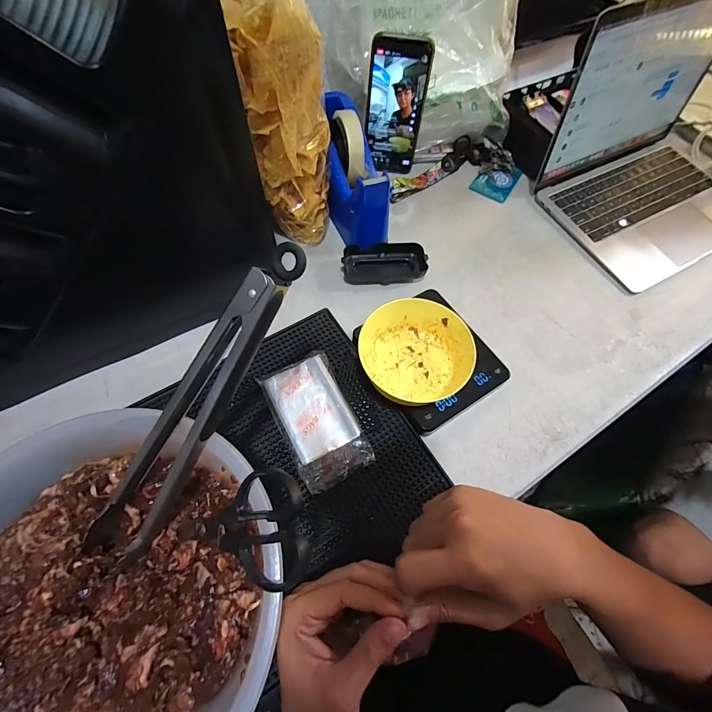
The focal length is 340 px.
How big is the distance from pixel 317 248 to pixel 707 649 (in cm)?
54.3

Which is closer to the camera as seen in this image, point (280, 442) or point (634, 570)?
point (634, 570)

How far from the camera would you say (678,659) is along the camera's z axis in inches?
9.81

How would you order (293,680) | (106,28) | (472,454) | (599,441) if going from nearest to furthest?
(106,28) → (293,680) → (472,454) → (599,441)

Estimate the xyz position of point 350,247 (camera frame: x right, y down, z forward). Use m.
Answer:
(-0.008, -0.146, 0.465)

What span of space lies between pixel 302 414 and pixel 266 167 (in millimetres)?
275

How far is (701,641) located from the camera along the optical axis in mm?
255

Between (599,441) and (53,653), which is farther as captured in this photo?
(599,441)

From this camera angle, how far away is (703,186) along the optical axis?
0.559 metres

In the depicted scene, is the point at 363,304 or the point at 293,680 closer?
the point at 293,680

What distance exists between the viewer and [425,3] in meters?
0.448

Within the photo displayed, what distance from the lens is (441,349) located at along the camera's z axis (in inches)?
15.74

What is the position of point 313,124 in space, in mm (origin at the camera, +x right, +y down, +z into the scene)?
(-46, -249, 370)

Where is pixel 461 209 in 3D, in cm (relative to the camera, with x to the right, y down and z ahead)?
(16.3, -22.6, 53.1)

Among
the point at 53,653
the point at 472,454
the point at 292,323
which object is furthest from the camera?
the point at 292,323

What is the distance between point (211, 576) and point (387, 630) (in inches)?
5.69

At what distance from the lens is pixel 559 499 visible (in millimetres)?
979

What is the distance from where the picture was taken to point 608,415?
394 millimetres

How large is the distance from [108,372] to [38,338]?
93 mm

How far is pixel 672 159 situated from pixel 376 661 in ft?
2.683

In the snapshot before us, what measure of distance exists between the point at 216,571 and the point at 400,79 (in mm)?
589

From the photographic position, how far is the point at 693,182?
0.562m

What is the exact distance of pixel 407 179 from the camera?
1.743 ft
